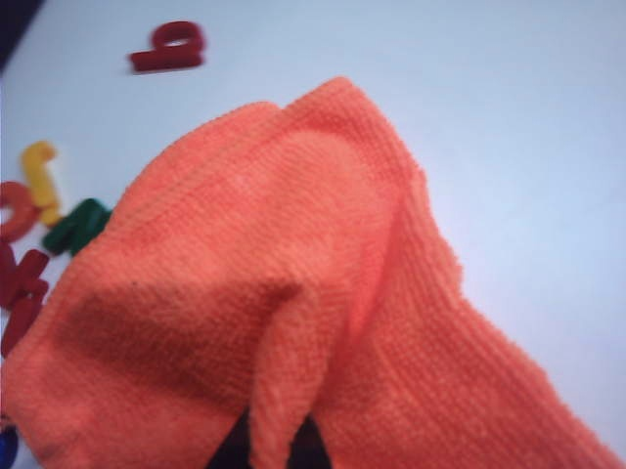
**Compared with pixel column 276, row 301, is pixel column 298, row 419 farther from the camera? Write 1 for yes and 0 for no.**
0

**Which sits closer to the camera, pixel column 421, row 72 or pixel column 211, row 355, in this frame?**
pixel column 211, row 355

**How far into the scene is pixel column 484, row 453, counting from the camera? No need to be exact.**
100 millimetres

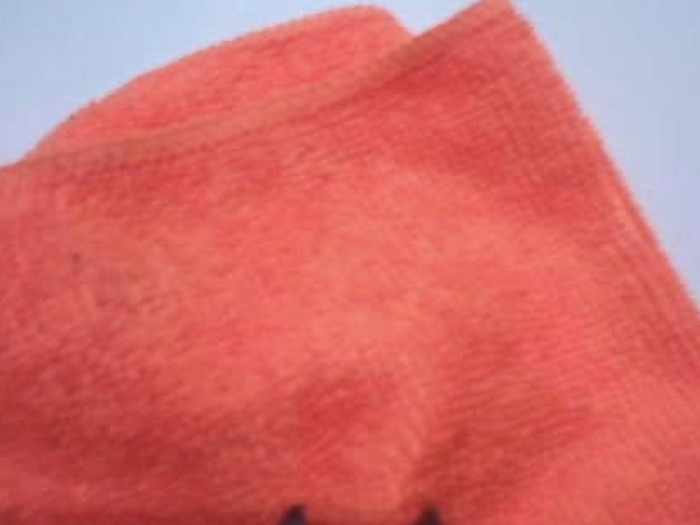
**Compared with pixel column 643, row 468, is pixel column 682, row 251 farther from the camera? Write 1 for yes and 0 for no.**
1

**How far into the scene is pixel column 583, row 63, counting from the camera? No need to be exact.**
159 millimetres

